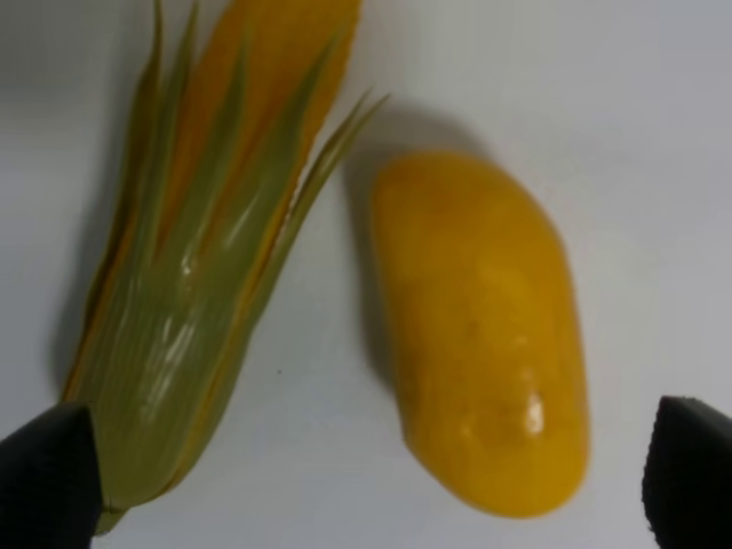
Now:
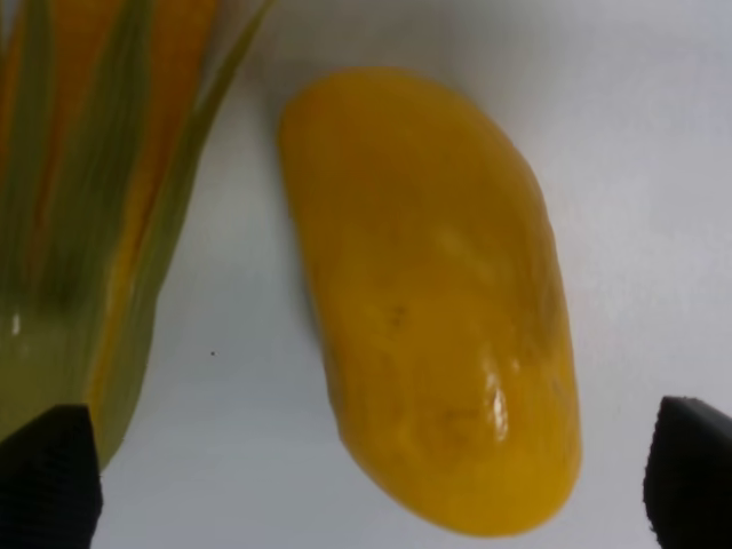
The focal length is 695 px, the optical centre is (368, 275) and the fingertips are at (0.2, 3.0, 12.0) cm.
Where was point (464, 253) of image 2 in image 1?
[519, 283]
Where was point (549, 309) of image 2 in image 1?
[573, 330]
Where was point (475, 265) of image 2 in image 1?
[524, 292]
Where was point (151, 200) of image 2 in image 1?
[274, 240]
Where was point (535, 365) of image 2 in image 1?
[564, 374]
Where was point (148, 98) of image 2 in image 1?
[295, 160]
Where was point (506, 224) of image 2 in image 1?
[547, 263]
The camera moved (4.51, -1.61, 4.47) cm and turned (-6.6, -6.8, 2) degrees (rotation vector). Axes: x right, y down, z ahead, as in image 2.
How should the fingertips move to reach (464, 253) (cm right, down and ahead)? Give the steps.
Same point in image 1: (519, 283)
Lens distortion: small
With the camera's turn undone = (519, 283) rotated by (6.6, 6.8, -2) degrees = (608, 195)
Shift in x = 608 - 464 = 144 px
Pixels from centre = 608 - 368 = 240 px
Depth = (focal length × move right - pixels from centre × move ahead) / shift = (695 × 4.51 - 240 × 4.47) / 144 = (3134.45 - 1072.8) / 144 = 2061.65 / 144 = 14.3 cm
Right of the camera = (x - centre x) × depth / focal length = (464 - 368) × 14.3 / 695 = 2.0 cm
Down from the camera = (y - centre y) × depth / focal length = (253 - 275) × 14.3 / 695 = -0.5 cm
From the fingertips = (right, down, depth) - fingertips = (2.0, -0.5, 14.3) - (0.2, 3.0, 12.0) = (1.8, -3.5, 2.3) cm
Is that point where the fingertips would close? no
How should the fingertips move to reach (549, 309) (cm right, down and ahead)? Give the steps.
Same point in image 1: (573, 330)
Lens distortion: small
With the camera's turn undone = (573, 330) rotated by (6.6, 6.8, -2) degrees = (666, 241)
Shift in x = 666 - 549 = 117 px
Pixels from centre = 666 - 368 = 298 px
Depth = (focal length × move right - pixels from centre × move ahead) / shift = (695 × 4.51 - 298 × 4.47) / 117 = (3134.45 - 1332.06) / 117 = 1802.39 / 117 = 15.4 cm
Right of the camera = (x - centre x) × depth / focal length = (549 - 368) × 15.4 / 695 = 4.0 cm
Down from the camera = (y - centre y) × depth / focal length = (309 - 275) × 15.4 / 695 = 0.8 cm
From the fingertips = (right, down, depth) - fingertips = (4.0, 0.8, 15.4) - (0.2, 3.0, 12.0) = (3.8, -2.2, 3.4) cm
Is that point where the fingertips would close? no
